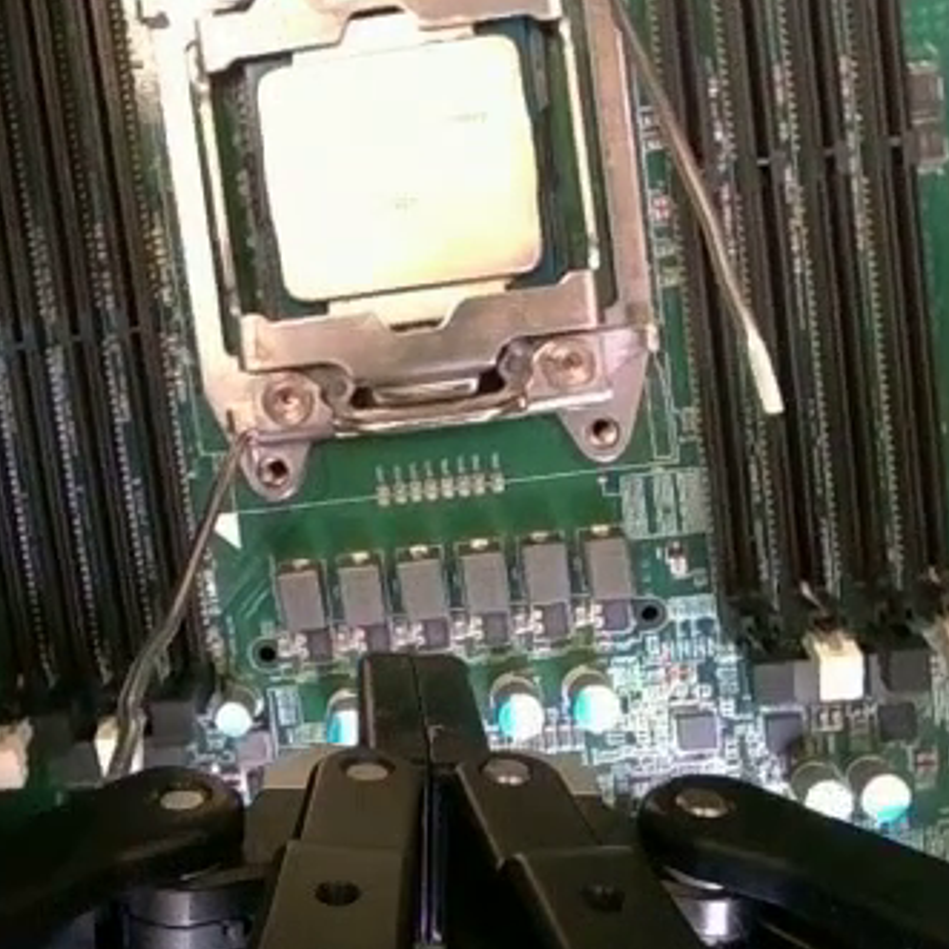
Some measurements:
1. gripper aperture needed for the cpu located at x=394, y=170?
1.7 inches
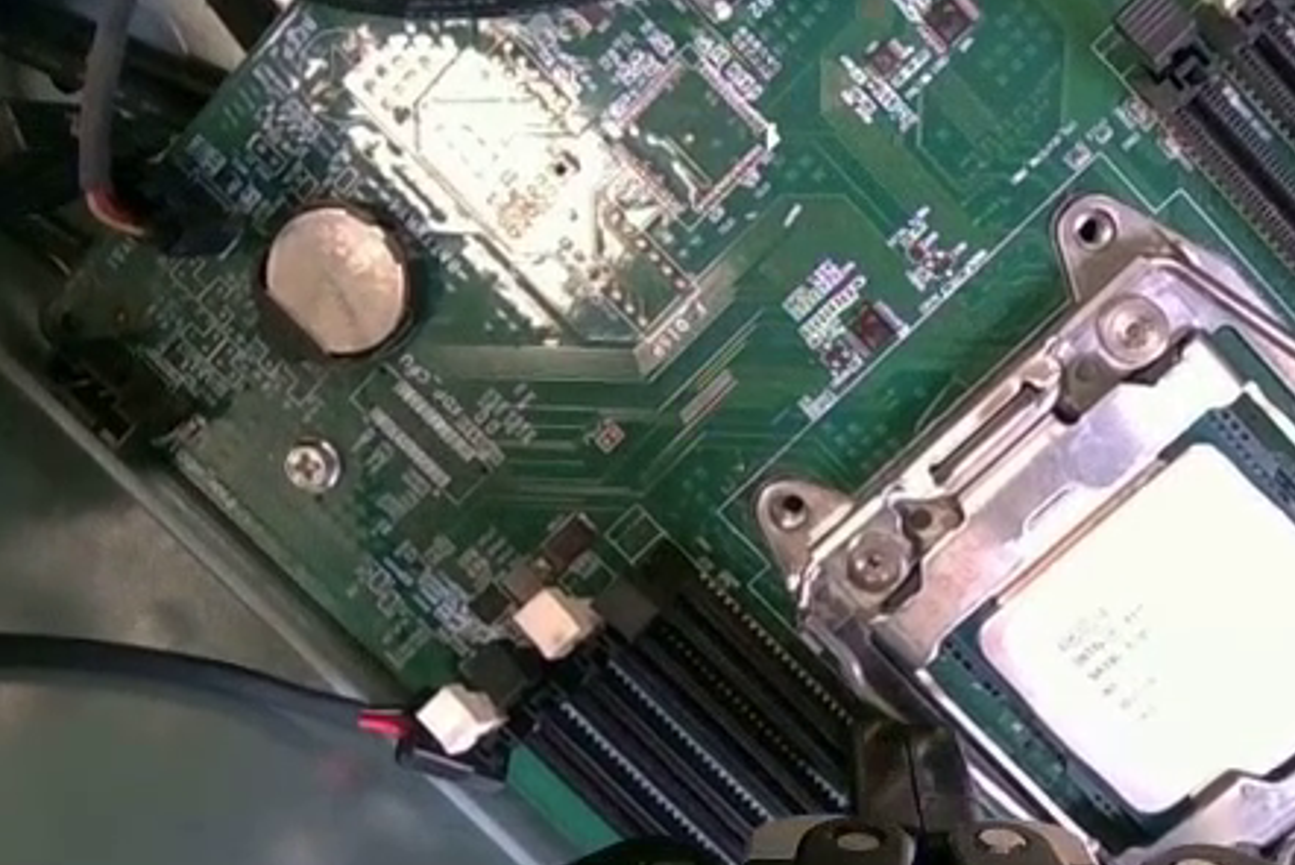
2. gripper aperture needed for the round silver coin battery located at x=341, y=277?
0.8 inches
